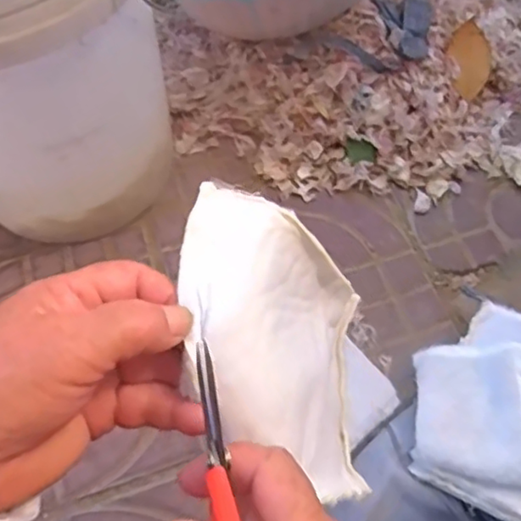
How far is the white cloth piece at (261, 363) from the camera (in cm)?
29.2
